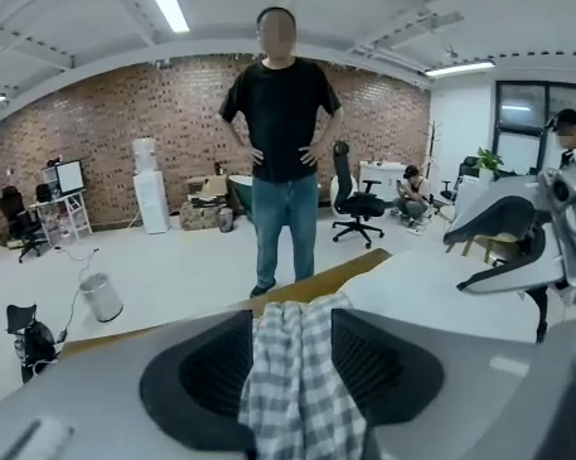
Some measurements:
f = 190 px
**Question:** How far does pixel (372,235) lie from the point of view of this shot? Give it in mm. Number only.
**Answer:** 2392

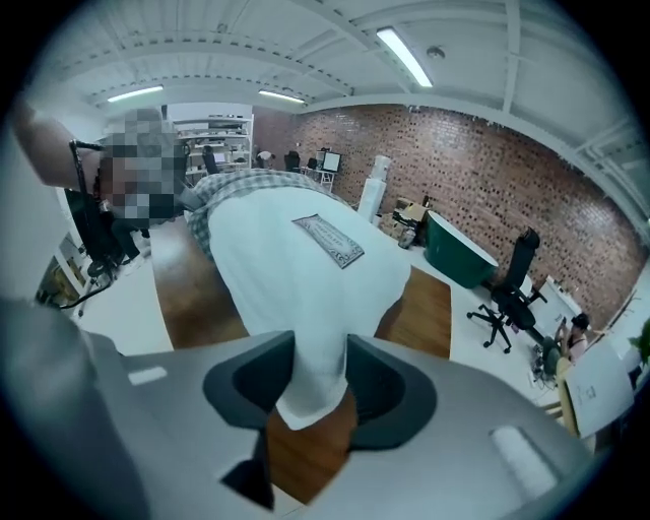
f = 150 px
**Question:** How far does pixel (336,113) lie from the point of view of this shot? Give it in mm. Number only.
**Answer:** 3023

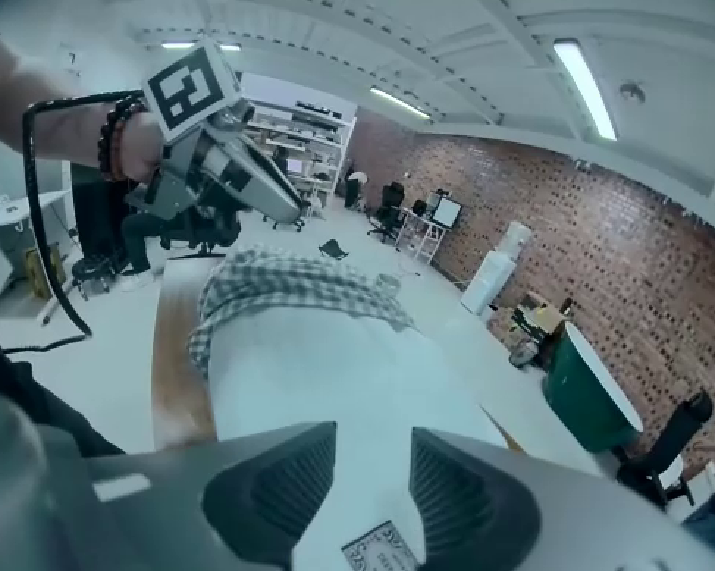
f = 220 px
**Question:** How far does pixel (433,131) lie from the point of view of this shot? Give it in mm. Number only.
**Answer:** 4092

